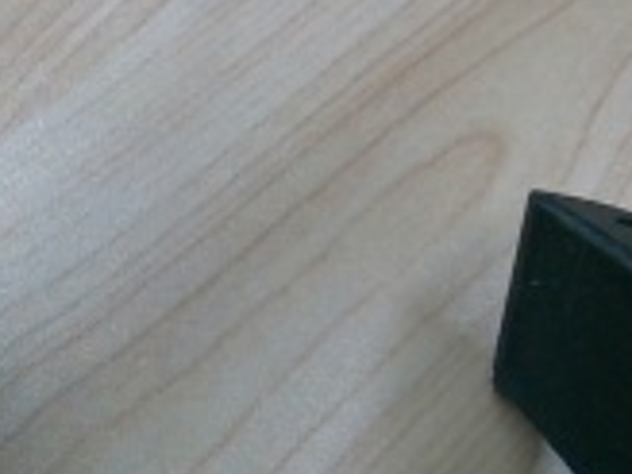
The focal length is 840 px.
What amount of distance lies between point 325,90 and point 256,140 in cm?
1.4

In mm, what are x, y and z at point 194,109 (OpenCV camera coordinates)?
(-18, -18, 120)

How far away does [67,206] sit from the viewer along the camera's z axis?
0.109m

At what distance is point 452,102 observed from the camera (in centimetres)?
12.9

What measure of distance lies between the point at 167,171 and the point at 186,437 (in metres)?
0.037

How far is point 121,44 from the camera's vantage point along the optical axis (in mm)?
122

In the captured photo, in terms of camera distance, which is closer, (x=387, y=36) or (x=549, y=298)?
(x=549, y=298)

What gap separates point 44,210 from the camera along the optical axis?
0.108m

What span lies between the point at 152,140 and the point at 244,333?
0.031 metres

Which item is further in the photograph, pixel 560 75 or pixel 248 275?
pixel 560 75

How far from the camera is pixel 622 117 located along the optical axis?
0.134m

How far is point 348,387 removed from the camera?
107 mm

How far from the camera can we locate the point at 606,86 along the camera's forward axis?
0.136 meters

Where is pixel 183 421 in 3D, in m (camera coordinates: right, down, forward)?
(-0.016, 0.023, 0.100)

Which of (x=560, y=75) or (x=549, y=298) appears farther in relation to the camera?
(x=560, y=75)

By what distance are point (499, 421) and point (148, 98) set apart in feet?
0.208

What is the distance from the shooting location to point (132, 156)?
11.5 cm

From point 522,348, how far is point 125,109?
0.061 metres

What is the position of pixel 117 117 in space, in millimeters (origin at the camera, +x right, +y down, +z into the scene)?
(-28, -17, 117)

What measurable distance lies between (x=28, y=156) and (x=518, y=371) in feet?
0.224

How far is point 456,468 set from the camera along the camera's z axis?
0.106 m
